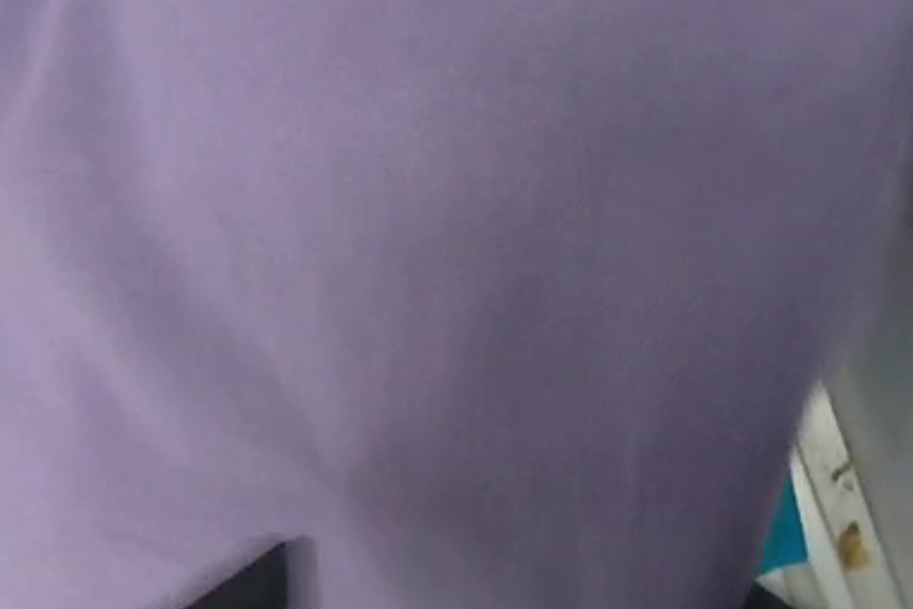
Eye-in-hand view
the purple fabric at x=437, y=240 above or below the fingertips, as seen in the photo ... above
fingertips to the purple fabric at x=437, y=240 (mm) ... 49
